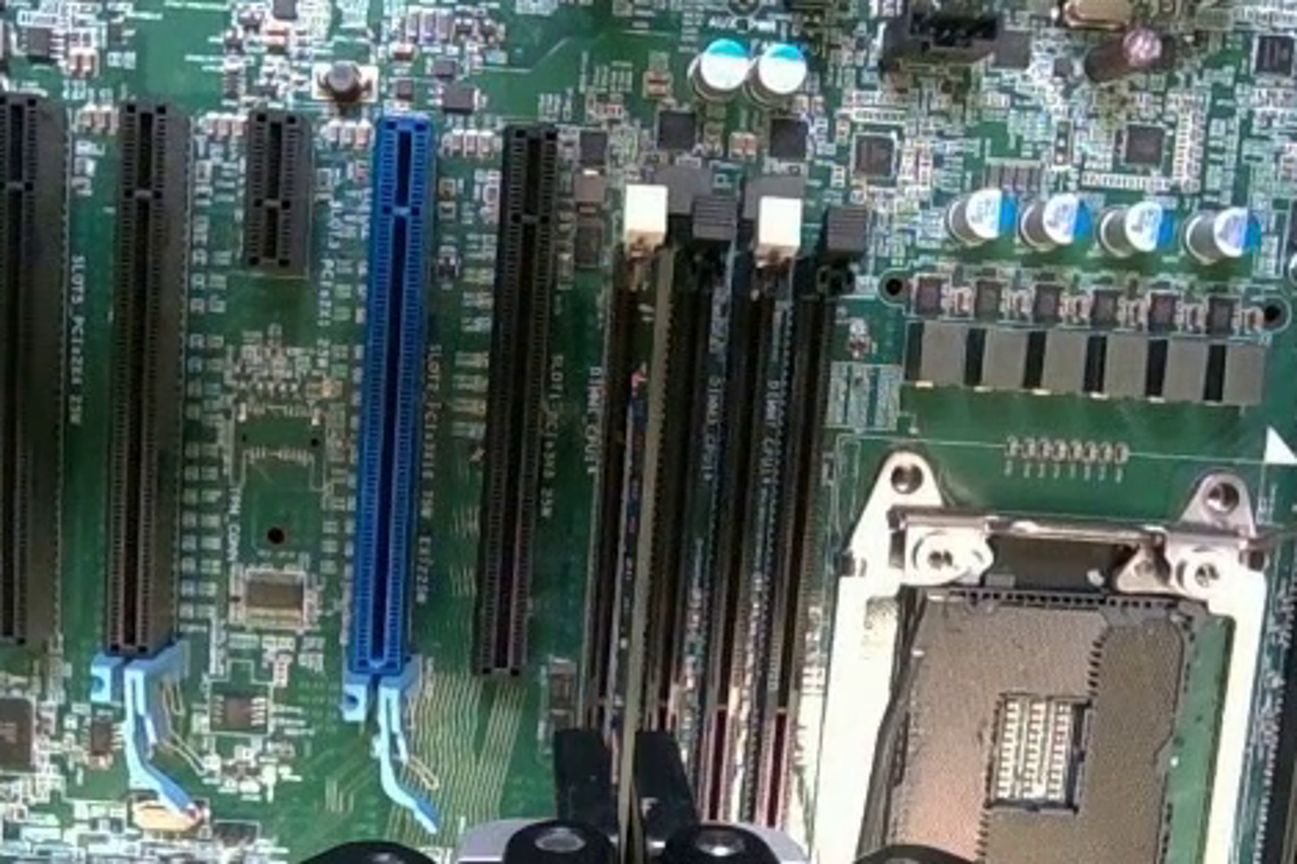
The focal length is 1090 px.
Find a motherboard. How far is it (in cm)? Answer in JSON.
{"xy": [282, 473], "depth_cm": 18.6}
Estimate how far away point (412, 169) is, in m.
0.174
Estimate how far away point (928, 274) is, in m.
0.185
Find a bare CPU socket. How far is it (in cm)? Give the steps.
Pixel: (1044, 721)
Opposite edges: (901, 729), (1162, 753)
Size in pixels = √((1162 − 901)² + (753 − 729)²) = 262 px
Physical size ≈ 4.8 cm
Distance from the camera = focal length × physical size ÷ size in pixels = 1090 × 4.8 ÷ 262 = 20.0 cm
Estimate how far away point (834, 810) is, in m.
0.192
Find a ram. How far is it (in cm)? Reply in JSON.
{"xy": [625, 614], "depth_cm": 18.7}
